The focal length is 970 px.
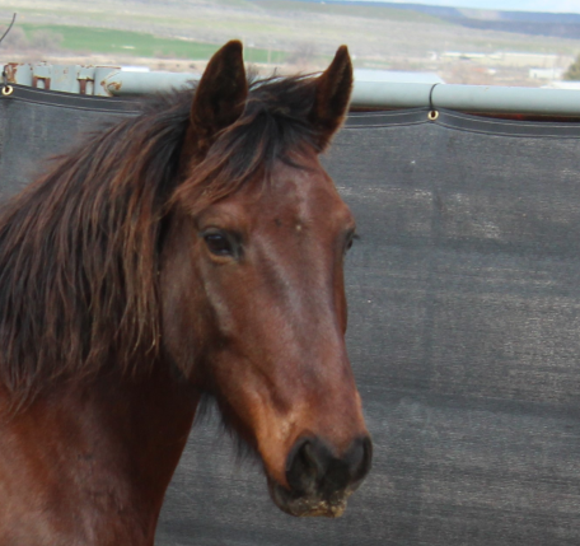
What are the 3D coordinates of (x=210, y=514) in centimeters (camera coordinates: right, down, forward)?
(-30, 92, 369)

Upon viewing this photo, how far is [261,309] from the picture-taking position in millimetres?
2063

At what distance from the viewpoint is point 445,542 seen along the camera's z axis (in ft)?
11.5

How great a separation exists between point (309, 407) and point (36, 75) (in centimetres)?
248

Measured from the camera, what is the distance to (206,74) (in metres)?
2.15

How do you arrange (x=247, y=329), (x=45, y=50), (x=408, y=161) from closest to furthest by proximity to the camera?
(x=247, y=329), (x=408, y=161), (x=45, y=50)

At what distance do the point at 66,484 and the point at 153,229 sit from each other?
24.7 inches

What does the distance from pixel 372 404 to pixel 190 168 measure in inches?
62.3

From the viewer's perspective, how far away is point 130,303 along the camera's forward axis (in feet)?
7.31

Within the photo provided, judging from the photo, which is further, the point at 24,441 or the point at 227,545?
the point at 227,545

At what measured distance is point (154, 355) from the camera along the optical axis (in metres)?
2.33

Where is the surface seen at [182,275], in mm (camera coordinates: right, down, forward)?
(-246, 6, 2214)

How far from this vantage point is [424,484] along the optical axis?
3.52 metres

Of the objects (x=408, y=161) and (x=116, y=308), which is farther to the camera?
(x=408, y=161)

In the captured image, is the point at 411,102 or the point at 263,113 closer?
the point at 263,113

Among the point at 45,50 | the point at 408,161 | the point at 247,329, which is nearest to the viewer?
the point at 247,329

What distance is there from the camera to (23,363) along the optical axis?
2.32m

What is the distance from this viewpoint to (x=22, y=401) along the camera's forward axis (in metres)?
2.27

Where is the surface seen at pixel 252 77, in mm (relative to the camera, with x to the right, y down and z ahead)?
(-96, -499, 2475)

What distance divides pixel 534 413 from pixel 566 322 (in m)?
0.34

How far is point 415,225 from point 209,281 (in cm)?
155

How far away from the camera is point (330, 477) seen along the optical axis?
6.31 ft

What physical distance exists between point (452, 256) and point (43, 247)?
1.67 meters
